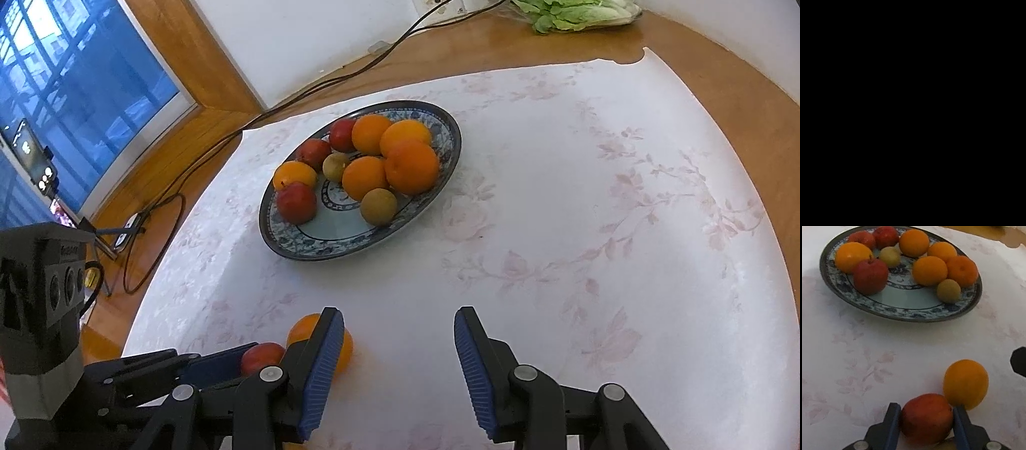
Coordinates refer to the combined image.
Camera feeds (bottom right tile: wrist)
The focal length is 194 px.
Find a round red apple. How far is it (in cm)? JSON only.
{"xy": [927, 417], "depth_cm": 10.5}
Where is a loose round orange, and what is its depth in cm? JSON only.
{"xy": [966, 384], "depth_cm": 12.4}
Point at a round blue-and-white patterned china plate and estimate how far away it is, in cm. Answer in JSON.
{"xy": [901, 307], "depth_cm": 16.5}
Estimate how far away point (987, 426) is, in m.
0.14
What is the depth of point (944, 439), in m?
0.12
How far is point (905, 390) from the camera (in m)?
0.14
